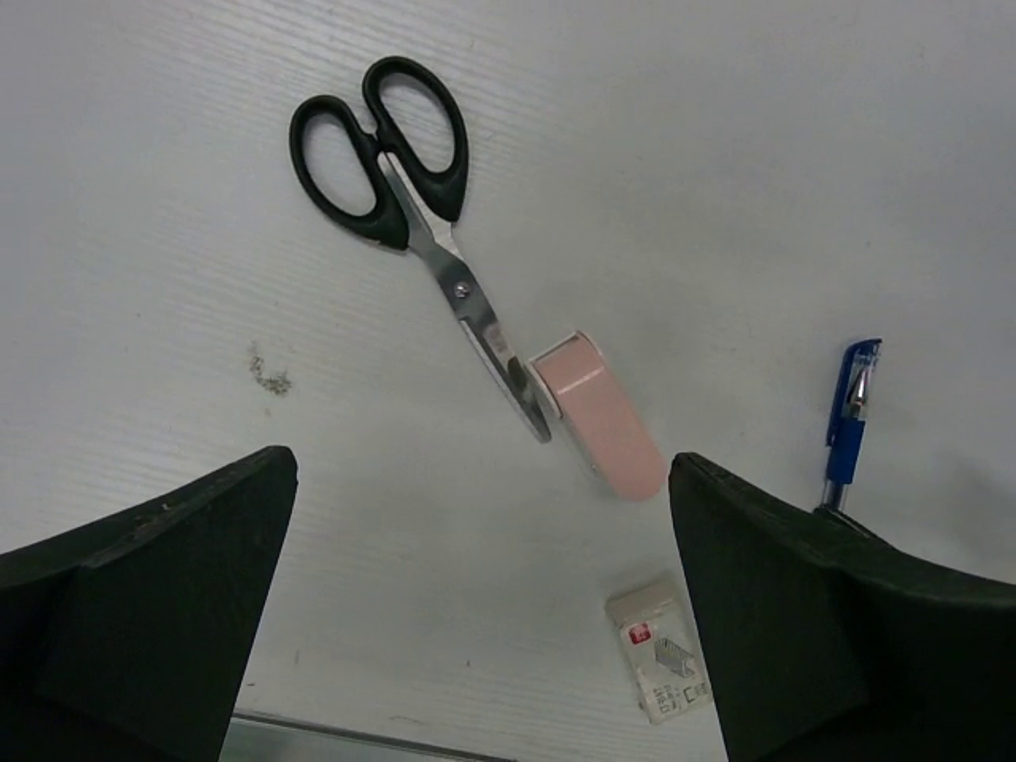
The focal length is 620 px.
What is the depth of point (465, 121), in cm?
23.7
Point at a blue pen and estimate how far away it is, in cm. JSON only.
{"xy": [848, 413], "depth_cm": 27.1}
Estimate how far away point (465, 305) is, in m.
0.244
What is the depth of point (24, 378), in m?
0.227
